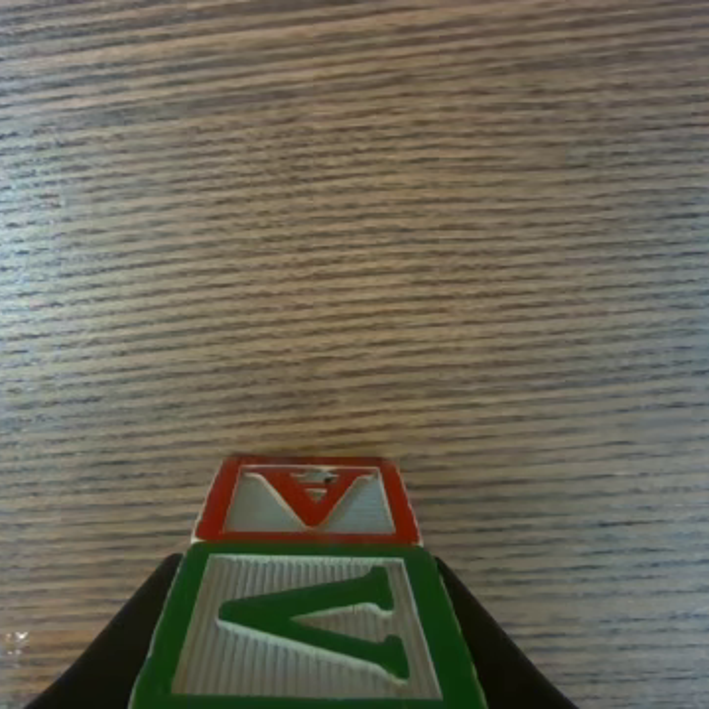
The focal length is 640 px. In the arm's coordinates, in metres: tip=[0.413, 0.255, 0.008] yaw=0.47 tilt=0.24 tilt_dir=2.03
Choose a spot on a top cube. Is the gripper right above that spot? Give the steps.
Top cube: at (333, 501)
Spot straight below the gripper: (306, 528)
Gap right in the image ~ 0.005 m
Gap up in the image ~ 0.013 m
Image right, in the arm's axes = (cos(yaw), sin(yaw)) = (cos(0.47), sin(0.47)) = (0.892, 0.453)
Image up, in the arm's axes = (-sin(yaw), cos(yaw)) = (-0.453, 0.892)
Move = gap right * image right + gap up * image up = 0.005 * (0.892, 0.453) + 0.013 * (-0.453, 0.892) = (-0.001, 0.014) m
New position = tip + move = (0.413, 0.255) + (-0.001, 0.014) = (0.412, 0.269) m
Distance to move = sqrt((-0.001)**2 + 0.014**2) = 0.014 m
Lined up (within 0.02 m)? 0.014 < 0.02, so yes
